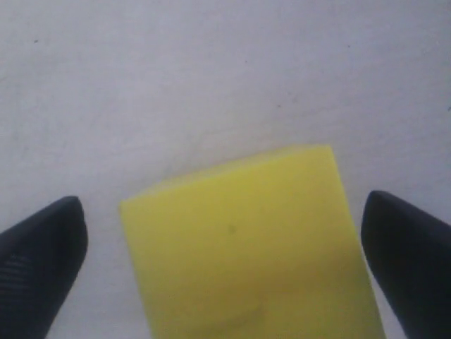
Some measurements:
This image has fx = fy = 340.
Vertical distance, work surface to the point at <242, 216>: 59 mm
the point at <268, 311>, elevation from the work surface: 60 mm
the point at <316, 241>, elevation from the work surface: 60 mm
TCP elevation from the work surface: 30 mm
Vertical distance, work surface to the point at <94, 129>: 0 mm
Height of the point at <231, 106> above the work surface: 0 mm
